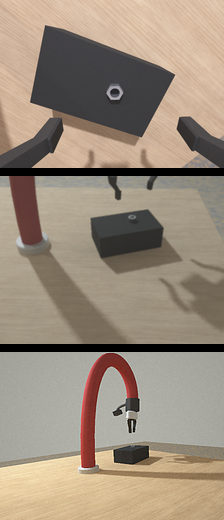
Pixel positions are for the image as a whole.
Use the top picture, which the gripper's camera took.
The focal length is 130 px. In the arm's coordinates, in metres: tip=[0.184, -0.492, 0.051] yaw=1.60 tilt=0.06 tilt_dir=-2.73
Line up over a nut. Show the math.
Nut: at (114, 96)
Going straight down, the gripper lands at: (117, 90)
Gap right in the picture ≈ -0.003 m
Gap up in the picture ≈ -0.007 m
Picture right, in the arm's axes = (cos(yaw), sin(yaw)) = (cos(1.60), sin(1.60)) = (-0.029, 1.000)
Picture up, in the arm's axes = (-sin(yaw), cos(yaw)) = (-1.000, -0.029)
Move = gap right * picture right + gap up * picture up = -0.003 * (-0.029, 1.000) + (-0.007) * (-1.000, -0.029) = (0.007, -0.003) m
Goal = tip + move = (0.184, -0.492) + (0.007, -0.003) = (0.191, -0.495) m
Distance to move = sqrt(0.007^2 + (-0.003)^2) = 0.008 m
Lined up before the move (within 0.02 m)? 0.008 < 0.02, so yes
